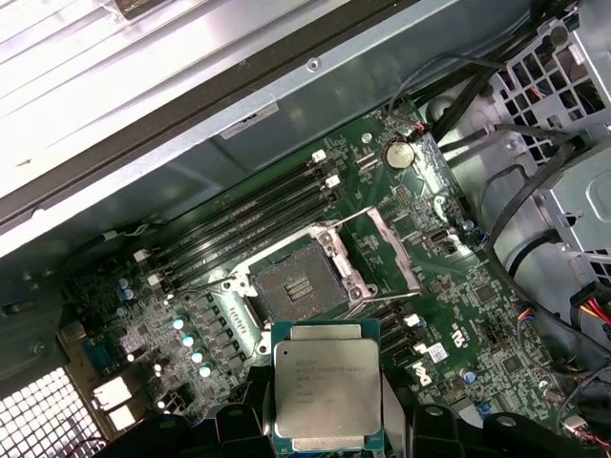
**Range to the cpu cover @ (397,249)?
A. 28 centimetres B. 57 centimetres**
A. 28 centimetres

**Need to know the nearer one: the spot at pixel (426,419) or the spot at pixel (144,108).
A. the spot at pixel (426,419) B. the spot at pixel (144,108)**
A. the spot at pixel (426,419)

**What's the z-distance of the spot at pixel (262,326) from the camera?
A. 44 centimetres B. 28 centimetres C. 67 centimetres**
B. 28 centimetres

